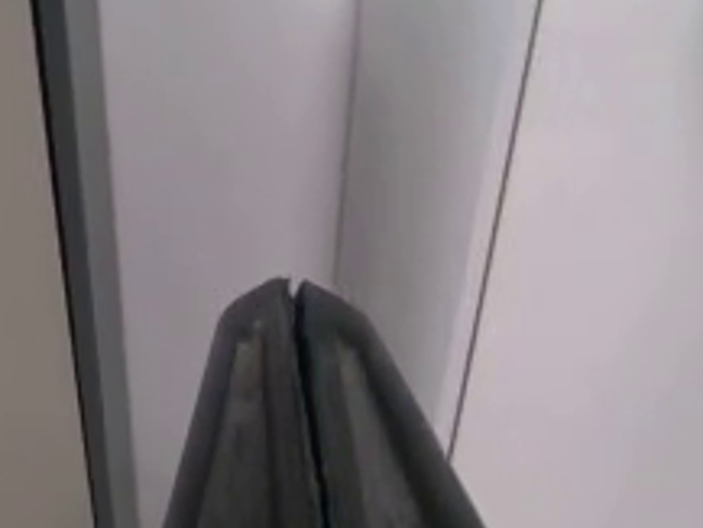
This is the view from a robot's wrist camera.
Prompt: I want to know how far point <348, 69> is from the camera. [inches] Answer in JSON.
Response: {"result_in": 28}

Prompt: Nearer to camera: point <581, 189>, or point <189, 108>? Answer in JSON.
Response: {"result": "point <581, 189>"}

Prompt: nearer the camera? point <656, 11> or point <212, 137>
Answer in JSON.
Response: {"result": "point <656, 11>"}

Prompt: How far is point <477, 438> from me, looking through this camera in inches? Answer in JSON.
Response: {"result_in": 21}

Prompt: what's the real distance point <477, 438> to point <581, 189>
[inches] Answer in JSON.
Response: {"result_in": 6}

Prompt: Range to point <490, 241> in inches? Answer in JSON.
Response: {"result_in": 18}

